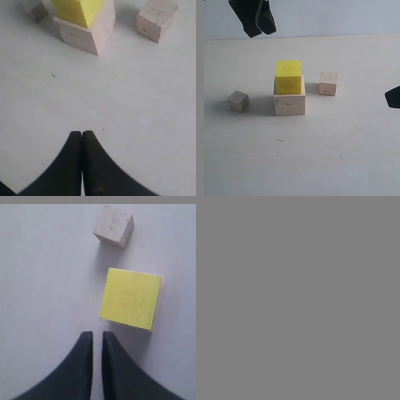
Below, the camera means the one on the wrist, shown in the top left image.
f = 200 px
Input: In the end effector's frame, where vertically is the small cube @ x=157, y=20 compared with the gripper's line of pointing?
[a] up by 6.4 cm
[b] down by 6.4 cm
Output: a
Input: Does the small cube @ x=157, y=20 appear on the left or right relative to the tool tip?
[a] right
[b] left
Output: a
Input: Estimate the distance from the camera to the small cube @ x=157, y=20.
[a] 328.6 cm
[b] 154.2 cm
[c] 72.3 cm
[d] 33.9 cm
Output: d
